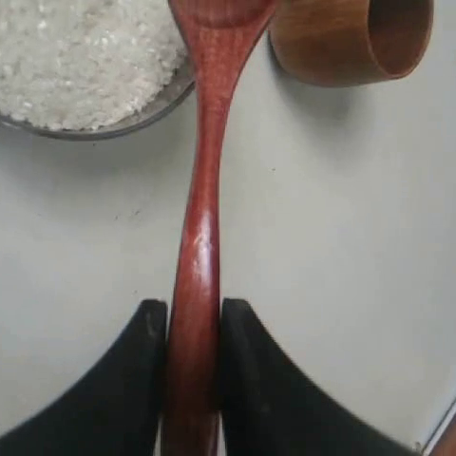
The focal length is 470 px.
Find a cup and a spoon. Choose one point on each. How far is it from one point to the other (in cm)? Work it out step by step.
Cup: at (335, 43), depth ≈ 25.7 cm
Spoon: at (221, 30), depth ≈ 12.7 cm
Gap across the image ≈ 8.1 cm
Depth gap = 25.7 - 12.7 = 13.0 cm
Total distance = sqrt(gap across the image^2 + depth gap^2) = sqrt(8.1^2 + 13.0^2) = 15.3 cm
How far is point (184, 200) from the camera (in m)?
0.297
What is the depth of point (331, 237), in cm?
39.6
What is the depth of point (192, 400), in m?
0.097
